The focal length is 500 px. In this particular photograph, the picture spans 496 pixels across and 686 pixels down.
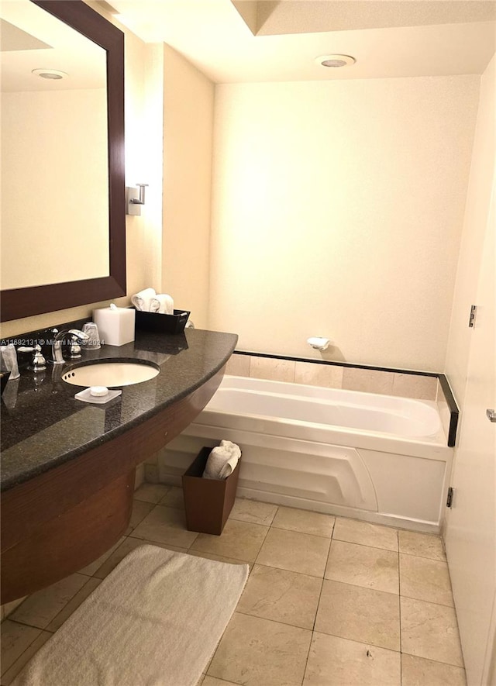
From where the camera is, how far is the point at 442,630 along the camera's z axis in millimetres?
1850

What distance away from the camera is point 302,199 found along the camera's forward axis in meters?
3.05

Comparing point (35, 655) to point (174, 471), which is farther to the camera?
point (174, 471)

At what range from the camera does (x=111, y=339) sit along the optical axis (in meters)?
2.08

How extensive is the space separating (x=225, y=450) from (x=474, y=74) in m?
2.36

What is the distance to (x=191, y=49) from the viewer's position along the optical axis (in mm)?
2447

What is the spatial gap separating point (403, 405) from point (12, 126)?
243 centimetres

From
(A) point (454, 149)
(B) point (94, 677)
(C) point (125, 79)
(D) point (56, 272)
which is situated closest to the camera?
(B) point (94, 677)

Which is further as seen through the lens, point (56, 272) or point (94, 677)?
point (56, 272)

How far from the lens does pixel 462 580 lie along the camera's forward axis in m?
1.86

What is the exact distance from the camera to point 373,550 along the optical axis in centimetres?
230

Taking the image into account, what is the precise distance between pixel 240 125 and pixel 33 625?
9.05 feet

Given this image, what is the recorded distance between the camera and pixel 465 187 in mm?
2781

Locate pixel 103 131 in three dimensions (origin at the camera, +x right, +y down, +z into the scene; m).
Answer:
(-0.59, -0.87, 2.04)

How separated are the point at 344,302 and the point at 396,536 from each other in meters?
1.36

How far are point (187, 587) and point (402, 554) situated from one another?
992mm

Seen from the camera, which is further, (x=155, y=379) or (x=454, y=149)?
(x=454, y=149)

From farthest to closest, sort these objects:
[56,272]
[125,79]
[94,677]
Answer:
[125,79]
[56,272]
[94,677]

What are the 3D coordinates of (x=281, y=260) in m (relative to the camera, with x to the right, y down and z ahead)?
(0.21, -0.52, 3.15)

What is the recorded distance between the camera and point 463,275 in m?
2.64

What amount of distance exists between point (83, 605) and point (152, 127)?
2.10 metres

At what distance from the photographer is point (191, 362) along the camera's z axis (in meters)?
1.87

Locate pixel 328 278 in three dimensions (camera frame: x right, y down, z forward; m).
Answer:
(0.50, -0.40, 3.09)
